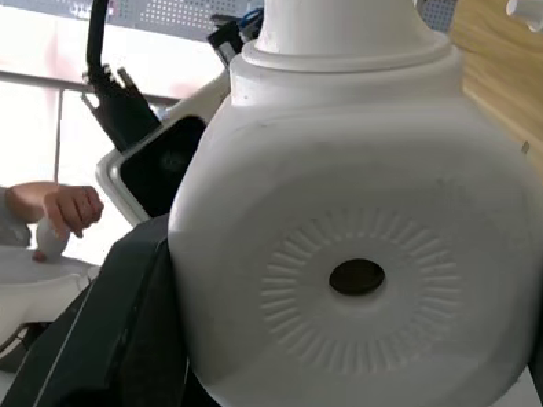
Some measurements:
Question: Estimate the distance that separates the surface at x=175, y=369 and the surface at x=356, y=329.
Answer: roughly 28 millimeters

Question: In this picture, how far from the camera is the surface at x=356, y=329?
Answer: Its depth is about 84 millimeters.

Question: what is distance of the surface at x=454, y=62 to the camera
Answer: The depth is 76 millimeters.

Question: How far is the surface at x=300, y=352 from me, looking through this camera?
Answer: 86 millimeters, roughly.

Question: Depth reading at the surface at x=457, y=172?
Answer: Around 70 millimeters.

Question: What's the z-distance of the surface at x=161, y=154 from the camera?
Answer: Estimated at 212 millimeters.

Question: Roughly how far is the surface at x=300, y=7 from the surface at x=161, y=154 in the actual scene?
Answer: Best guess: 146 millimeters.

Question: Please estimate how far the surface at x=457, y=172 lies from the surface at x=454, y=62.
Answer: Roughly 18 millimeters in a straight line.

